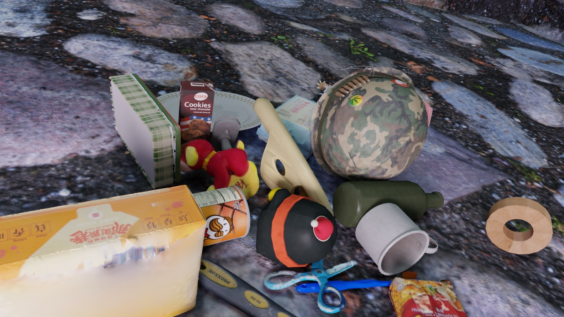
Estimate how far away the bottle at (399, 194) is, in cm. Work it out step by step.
Opposite edges: (332, 205), (444, 202)
Real size across the view ≈ 18.4 cm
Apparent size = √((444 − 332)² + (205 − 202)²) = 112 px
Focal length ≈ 400 px
Distance = focal length × real size ÷ apparent size = 400 × 18.4 ÷ 112 = 65.7 cm
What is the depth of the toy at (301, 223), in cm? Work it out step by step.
Opposite edges: (259, 215), (332, 247)
Real size across the view ≈ 10.7 cm
Apparent size = √((332 − 259)² + (247 − 215)²) = 80 px
Distance = focal length × real size ÷ apparent size = 400 × 10.7 ÷ 80 = 53.5 cm
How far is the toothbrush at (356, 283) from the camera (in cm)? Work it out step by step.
Opposite edges: (297, 291), (415, 276)
Real size across the view ≈ 16.3 cm
Apparent size = √((415 − 297)² + (291 − 276)²) = 119 px
Distance = focal length × real size ÷ apparent size = 400 × 16.3 ÷ 119 = 54.8 cm
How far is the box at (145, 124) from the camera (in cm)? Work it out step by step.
Opposite edges: (109, 76), (178, 182)
Real size across the view ≈ 20.9 cm
Apparent size = √((178 − 109)² + (182 − 76)²) = 126 px
Distance = focal length × real size ÷ apparent size = 400 × 20.9 ÷ 126 = 66.3 cm
